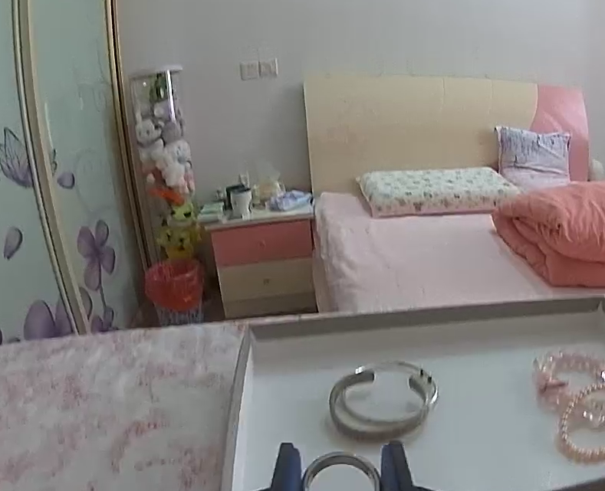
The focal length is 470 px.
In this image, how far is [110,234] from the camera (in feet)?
6.480

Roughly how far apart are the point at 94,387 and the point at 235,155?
2022 mm

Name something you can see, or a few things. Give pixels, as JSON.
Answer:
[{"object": "grey tray", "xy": [248, 380]}]

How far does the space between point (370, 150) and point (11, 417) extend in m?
2.080

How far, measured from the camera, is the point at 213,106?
2229mm

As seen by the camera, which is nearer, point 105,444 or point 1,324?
point 105,444

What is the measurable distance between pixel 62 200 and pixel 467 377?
5.217 feet

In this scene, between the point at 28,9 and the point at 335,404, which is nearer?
the point at 335,404

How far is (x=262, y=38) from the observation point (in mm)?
2142

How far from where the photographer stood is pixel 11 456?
285mm

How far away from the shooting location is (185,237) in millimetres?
2170

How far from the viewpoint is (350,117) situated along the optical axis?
220.0 cm

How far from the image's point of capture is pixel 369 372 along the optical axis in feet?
1.080

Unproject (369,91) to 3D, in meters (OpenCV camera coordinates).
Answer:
(0.303, -0.752, 2.177)

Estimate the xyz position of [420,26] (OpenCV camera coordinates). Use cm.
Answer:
(55.3, -112.7, 213.9)

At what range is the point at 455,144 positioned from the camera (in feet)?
7.329

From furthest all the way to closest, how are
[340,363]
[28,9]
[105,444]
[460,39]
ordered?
[460,39] > [28,9] > [340,363] > [105,444]

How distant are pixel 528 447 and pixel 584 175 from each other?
2438 millimetres
